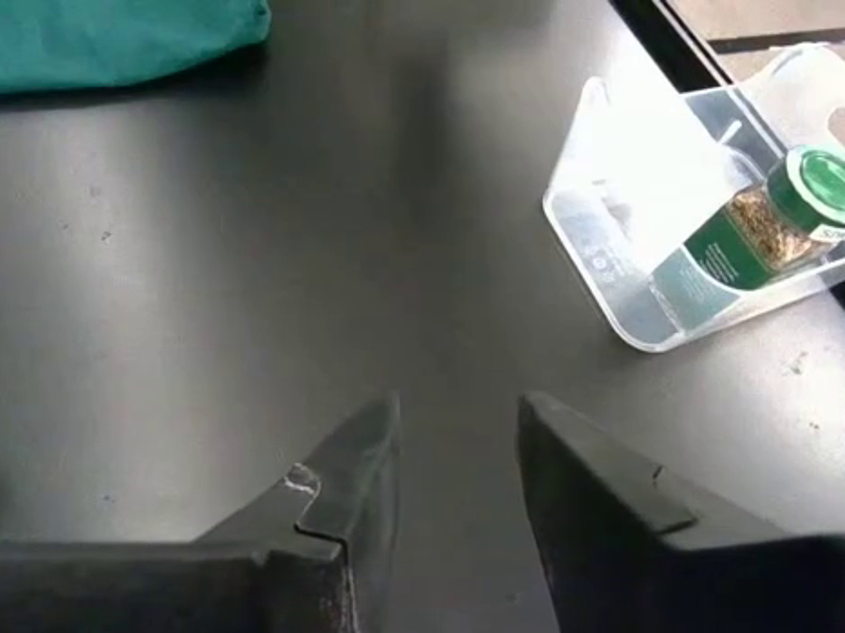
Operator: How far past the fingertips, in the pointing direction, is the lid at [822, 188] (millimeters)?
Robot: 161 mm more.
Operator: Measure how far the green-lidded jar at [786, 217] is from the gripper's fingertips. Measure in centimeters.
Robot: 22.5 cm away.
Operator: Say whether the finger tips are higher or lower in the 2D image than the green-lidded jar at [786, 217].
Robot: In the 2D image, the finger tips appear lower than the green-lidded jar at [786, 217].
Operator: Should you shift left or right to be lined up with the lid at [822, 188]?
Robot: Hmm, right.
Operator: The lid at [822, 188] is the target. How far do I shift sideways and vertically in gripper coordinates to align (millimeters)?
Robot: It's 165 mm right and 21 mm up in the gripper's frame.
